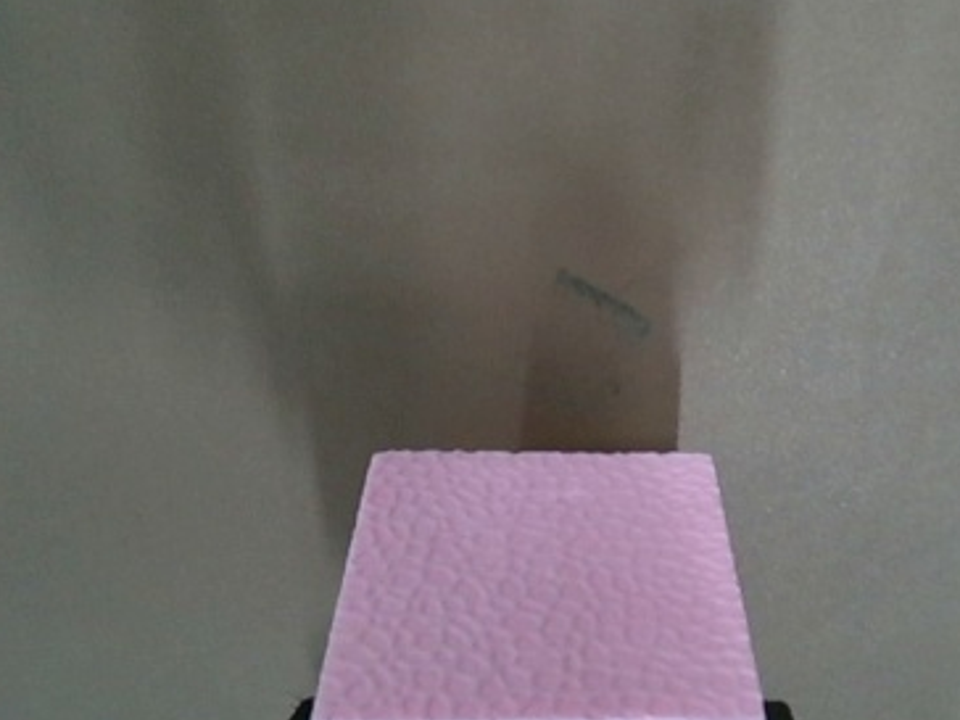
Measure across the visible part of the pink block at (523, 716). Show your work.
Real size ≈ 6.0 cm
Edge pixels: (315, 716), (763, 716)
Apparent size = 763 - 315 = 448 px
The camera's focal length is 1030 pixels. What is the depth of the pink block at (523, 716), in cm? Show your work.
Depth = focal length × real size / apparent size = 1030 × 6.0 / 448 = 13.8 cm
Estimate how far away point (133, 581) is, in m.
0.216
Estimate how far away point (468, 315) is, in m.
0.189
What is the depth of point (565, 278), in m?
0.186
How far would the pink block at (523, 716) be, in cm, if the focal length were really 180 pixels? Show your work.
Depth = focal length × real size / apparent size = 180 × 6.0 / 448 = 2.4 cm
